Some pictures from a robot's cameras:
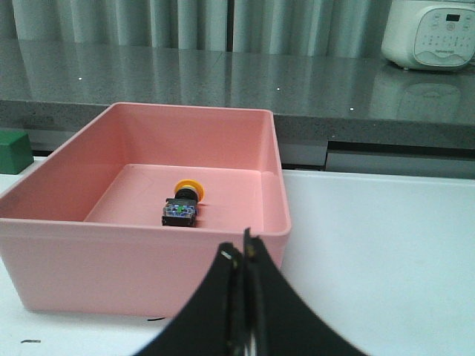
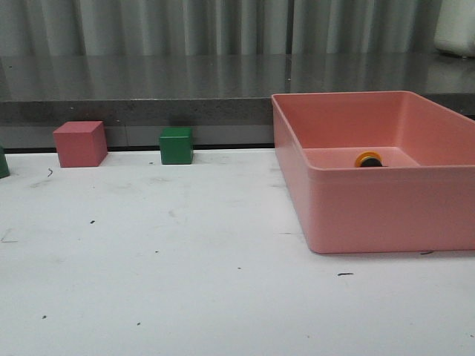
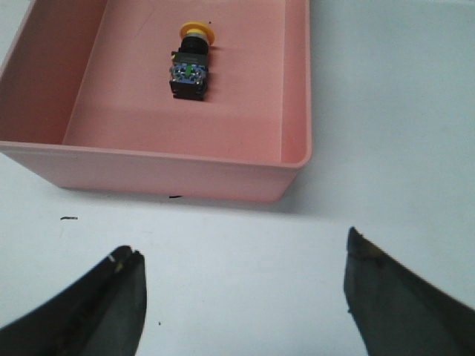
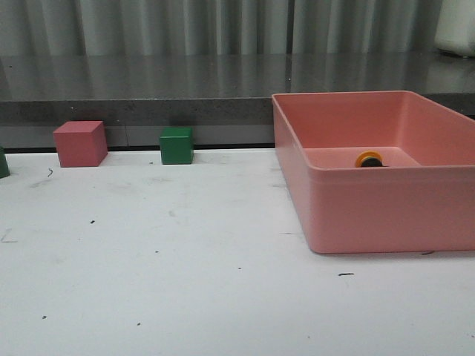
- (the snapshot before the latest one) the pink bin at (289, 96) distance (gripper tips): 27.1 centimeters
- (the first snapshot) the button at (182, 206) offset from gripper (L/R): 6.8 centimeters to the left
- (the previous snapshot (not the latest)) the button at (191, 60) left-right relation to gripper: Left
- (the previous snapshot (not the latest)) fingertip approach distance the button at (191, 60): 29.5 centimeters
